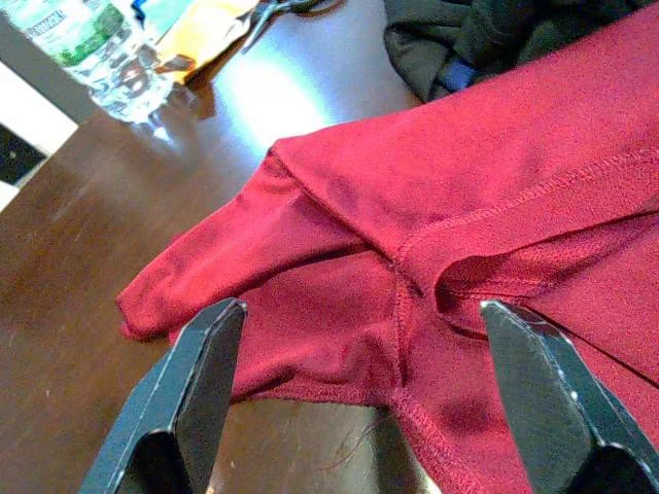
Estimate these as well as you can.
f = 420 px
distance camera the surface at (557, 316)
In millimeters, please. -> Approximately 133 mm.
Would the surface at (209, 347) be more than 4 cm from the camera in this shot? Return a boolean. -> True
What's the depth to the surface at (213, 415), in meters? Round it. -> Approximately 0.08 m.
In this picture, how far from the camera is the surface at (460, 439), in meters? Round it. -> Approximately 0.13 m.
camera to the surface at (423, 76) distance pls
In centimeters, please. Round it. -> Approximately 24 cm.
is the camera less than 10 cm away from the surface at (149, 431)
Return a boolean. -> True
